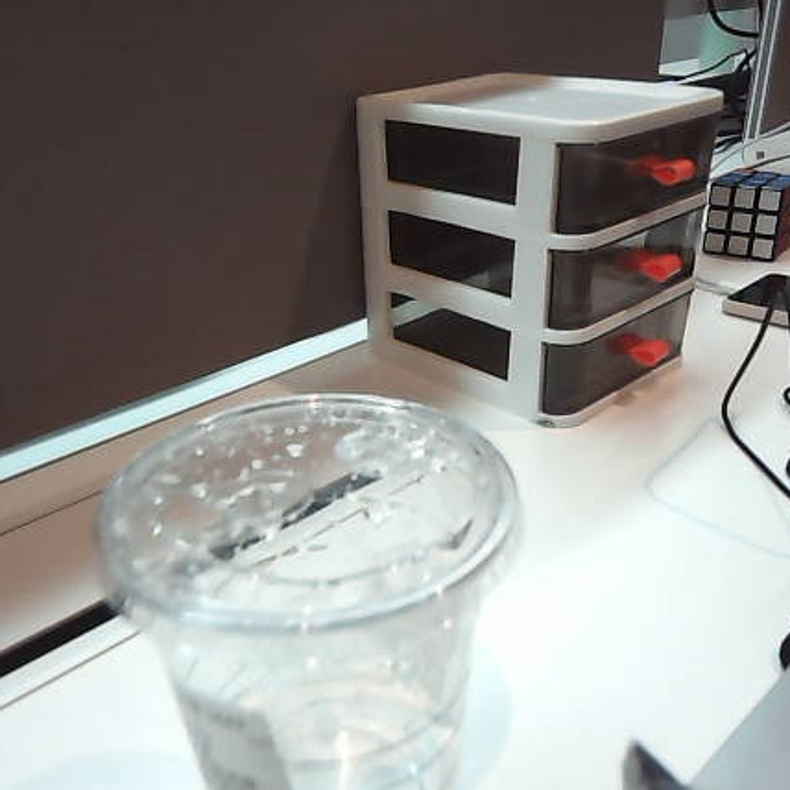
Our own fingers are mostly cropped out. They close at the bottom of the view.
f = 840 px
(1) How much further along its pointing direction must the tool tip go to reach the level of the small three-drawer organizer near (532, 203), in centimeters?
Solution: about 35.4 cm
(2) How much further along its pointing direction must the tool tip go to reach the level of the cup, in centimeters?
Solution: about 7.4 cm
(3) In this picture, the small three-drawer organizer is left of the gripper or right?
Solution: right
